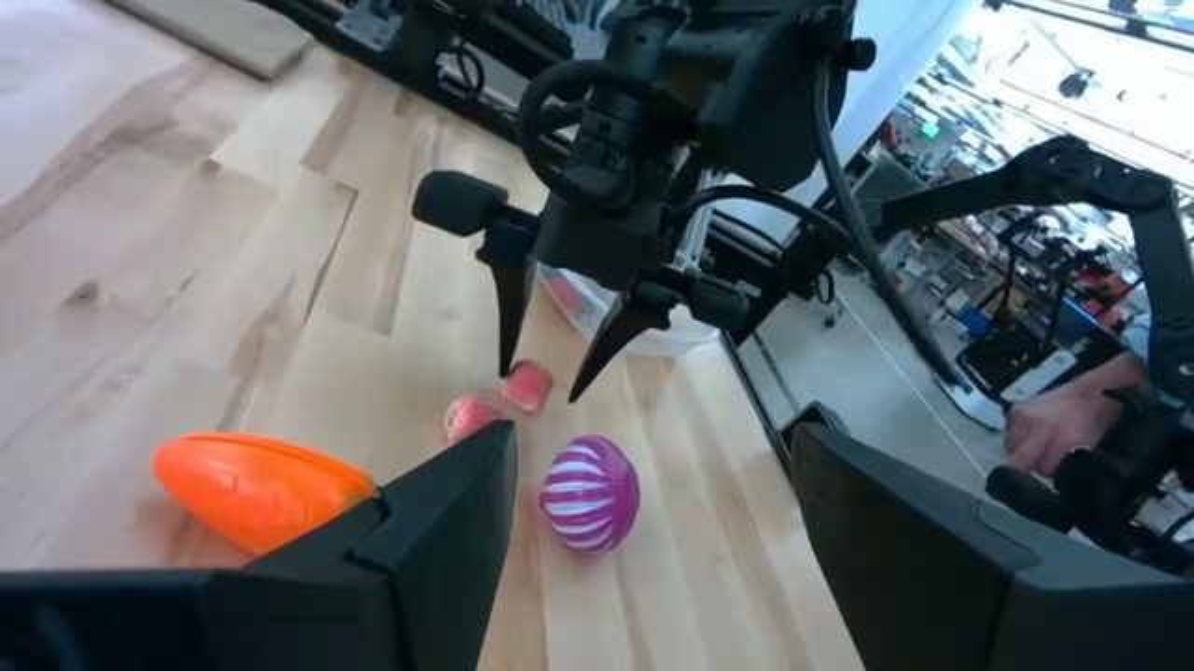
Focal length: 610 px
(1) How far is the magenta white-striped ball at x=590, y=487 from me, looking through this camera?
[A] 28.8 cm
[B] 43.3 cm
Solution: A
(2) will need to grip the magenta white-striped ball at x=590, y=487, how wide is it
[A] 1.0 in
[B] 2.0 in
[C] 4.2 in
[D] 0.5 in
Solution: B
